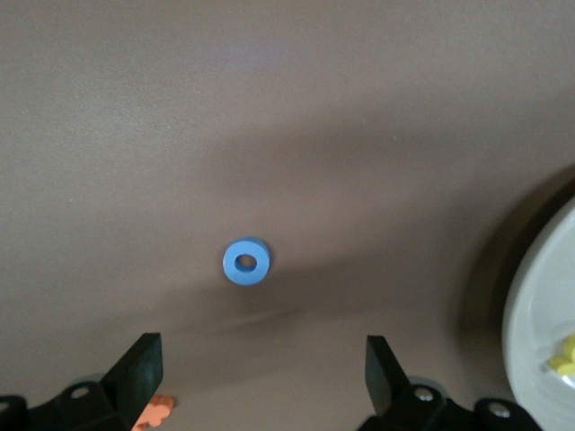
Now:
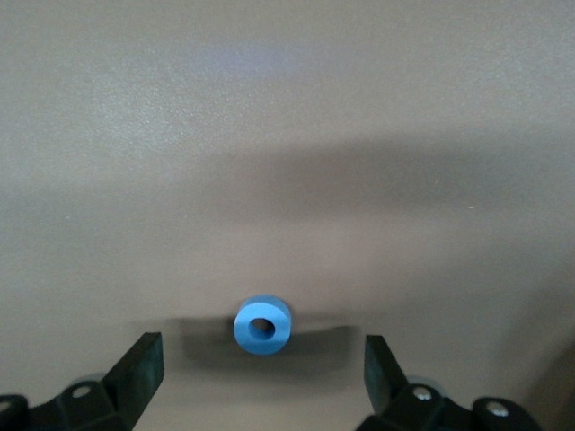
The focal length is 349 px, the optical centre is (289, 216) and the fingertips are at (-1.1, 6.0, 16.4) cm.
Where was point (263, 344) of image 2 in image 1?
[246, 275]
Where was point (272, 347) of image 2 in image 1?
[254, 277]
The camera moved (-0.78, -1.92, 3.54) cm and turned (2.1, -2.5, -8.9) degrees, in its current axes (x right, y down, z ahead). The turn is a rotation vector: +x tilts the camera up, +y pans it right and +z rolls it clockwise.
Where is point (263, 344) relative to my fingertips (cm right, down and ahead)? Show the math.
In image 1: (246, 275)
Lens distortion: small
With the camera's turn undone = (246, 275) rotated by (-2.1, 2.5, 8.9) degrees = (251, 282)
Parallax in y = 282 - 344 = -62 px
Pixels from centre = 282 - 216 = 66 px
Depth = (focal length * move down - pixels from centre * move ahead) / parallax = (349 * (-1.92) - 66 * 3.54) / (-62) = (-670.08 - 233.64) / (-62) = -903.72 / (-62) = 14.6 cm
Right of the camera = (x - centre x) * depth / focal length = (263 - 289) * 14.6 / 349 = -1.1 cm
Down from the camera = (y - centre y) * depth / focal length = (344 - 216) * 14.6 / 349 = 5.4 cm
Offset = (right, down, depth) - fingertips = (-1.1, 5.4, 14.6) - (-1.1, 6.0, 16.4) = (0.0, -0.6, -1.8) cm
Between the fingers? yes
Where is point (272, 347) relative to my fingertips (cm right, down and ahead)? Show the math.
In image 1: (254, 277)
Lens distortion: small
With the camera's turn undone = (254, 277) rotated by (-2.1, 2.5, 8.9) degrees = (259, 285)
Parallax in y = 285 - 347 = -62 px
Pixels from centre = 285 - 216 = 69 px
Depth = (focal length * move down - pixels from centre * move ahead) / parallax = (349 * (-1.92) - 69 * 3.54) / (-62) = (-670.08 - 244.26) / (-62) = -914.34 / (-62) = 14.7 cm
Right of the camera = (x - centre x) * depth / focal length = (272 - 289) * 14.7 / 349 = -0.7 cm
Down from the camera = (y - centre y) * depth / focal length = (347 - 216) * 14.7 / 349 = 5.5 cm
Offset = (right, down, depth) - fingertips = (-0.7, 5.5, 14.7) - (-1.1, 6.0, 16.4) = (0.4, -0.5, -1.7) cm
Between the fingers? yes
